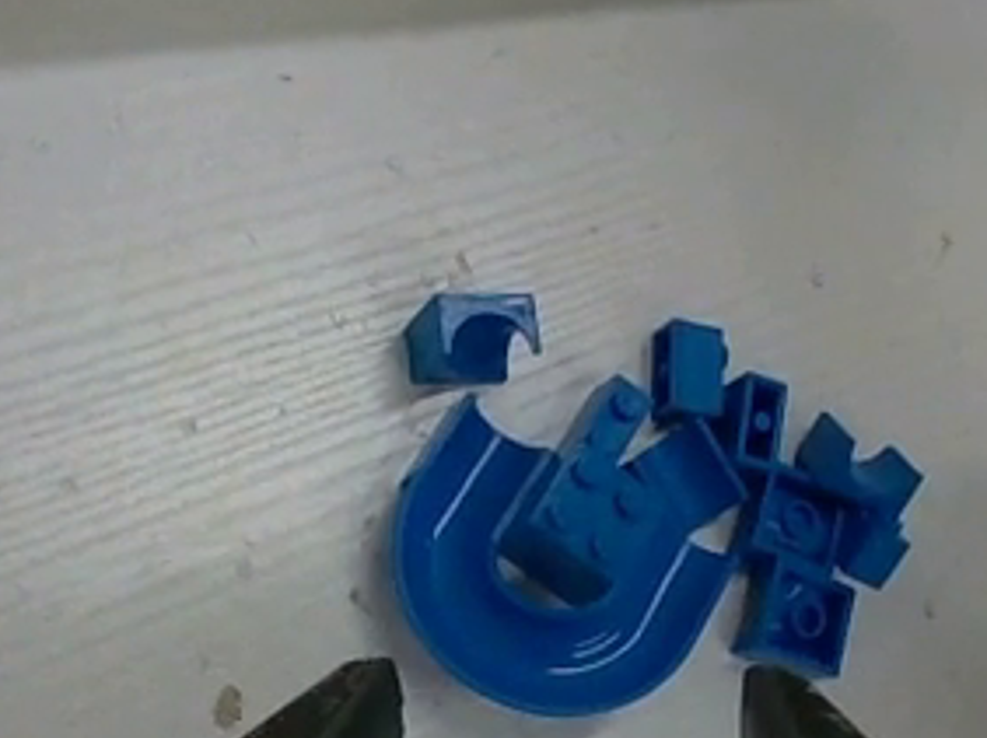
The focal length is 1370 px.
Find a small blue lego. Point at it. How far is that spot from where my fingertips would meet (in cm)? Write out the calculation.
Where the fingertips would meet: pixel (586, 693), depth ~ 14.9 cm
Small blue lego: pixel (460, 334), depth ~ 20.3 cm
Forward = object depth - fingertip depth = 20.3 - 14.9 = 5.4 cm
Right of the fingertips ~ -2.1 cm
Down from the fingertips ~ -4.7 cm
Straight-line distance = sqrt(forward**2 + right**2 + down**2) = sqrt(5.4**2 + (-2.1)**2 + (-4.7)**2) = 7.5 cm
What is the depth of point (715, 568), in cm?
21.4
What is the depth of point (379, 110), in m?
0.22
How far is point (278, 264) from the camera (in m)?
0.21
